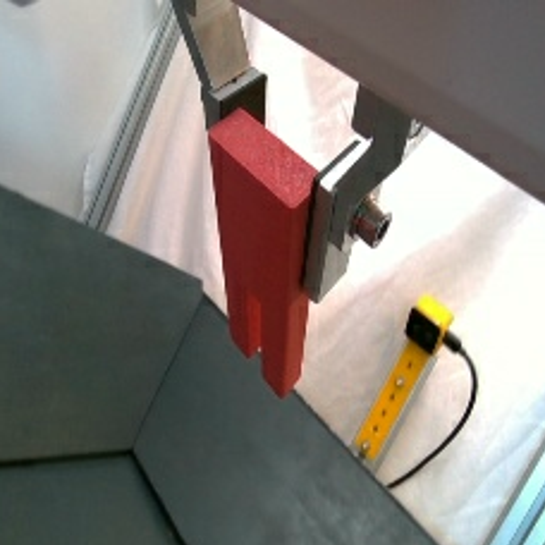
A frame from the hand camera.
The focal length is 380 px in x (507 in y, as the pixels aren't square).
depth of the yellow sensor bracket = 45.6 cm
